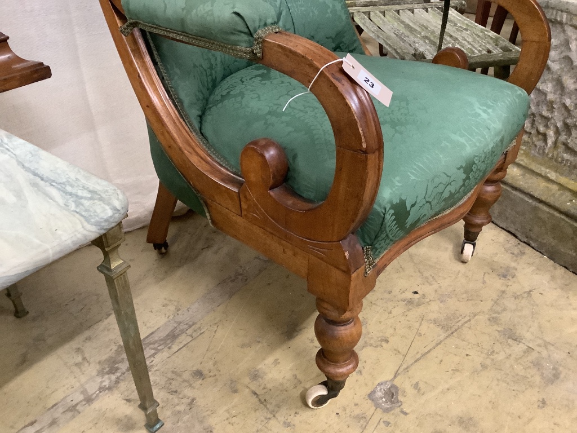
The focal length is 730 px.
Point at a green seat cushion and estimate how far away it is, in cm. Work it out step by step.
Location: (413, 131)
Edges: (200, 124), (510, 143)
Apparent span = √((510 − 200)² + (143 − 124)²) = 311 px
Physical span ≈ 68.7 cm
Depth = focal length × physical span / apparent span = 730 × 68.7 / 311 = 161.3 cm
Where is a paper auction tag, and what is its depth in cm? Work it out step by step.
Location: (367, 80)
Edges: (344, 59), (390, 101)
Apparent span = √((390 − 344)² + (101 − 59)²) = 62 px
Physical span ≈ 11.1 cm
Depth = focal length × physical span / apparent span = 730 × 11.1 / 62 = 130.7 cm
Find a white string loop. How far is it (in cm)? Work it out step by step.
Location: (315, 78)
Edges: (283, 109), (344, 57)
Apparent span = √((344 − 283)² + (109 − 57)²) = 80 px
Physical span ≈ 14.0 cm
Depth = focal length × physical span / apparent span = 730 × 14.0 / 80 = 127.8 cm
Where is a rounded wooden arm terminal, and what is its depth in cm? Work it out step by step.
Location: (347, 146)
Edges: (313, 42), (323, 241)
Apparent span = √((323 − 313)² + (241 − 42)²) = 199 px
Physical span ≈ 36.7 cm
Depth = focal length × physical span / apparent span = 730 × 36.7 / 199 = 134.6 cm
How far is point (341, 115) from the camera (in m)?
1.290
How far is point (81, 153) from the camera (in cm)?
228.6
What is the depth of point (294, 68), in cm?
130.3
